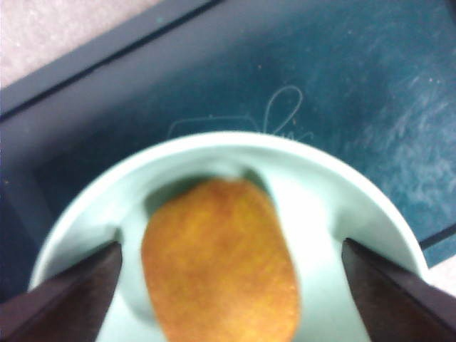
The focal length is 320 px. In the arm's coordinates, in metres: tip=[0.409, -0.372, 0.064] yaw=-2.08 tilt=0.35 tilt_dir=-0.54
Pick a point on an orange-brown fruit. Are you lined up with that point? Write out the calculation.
Orange-brown fruit: at (217, 273)
Going straight down, the gripper lands at: (236, 249)
Offset right in the picture ~ -0.007 m
Offset up in the picture ~ -0.003 m
Picture right, in the arm's axes = (cos(yaw), sin(yaw)) = (cos(-2.08), sin(-2.08)) = (-0.487, -0.873)
Picture up, in the arm's axes = (-sin(yaw), cos(yaw)) = (0.873, -0.487)
Move = offset right * picture right + offset up * picture up = -0.007 * (-0.487, -0.873) + (-0.003) * (0.873, -0.487) = (0.001, 0.008) m
Goal = tip + move = (0.409, -0.372) + (0.001, 0.008) = (0.410, -0.364) m
Length of the move = sqrt(0.001**2 + 0.008**2) = 0.008 m
Lined up (within 0.02 m)? 0.008 < 0.02, so yes
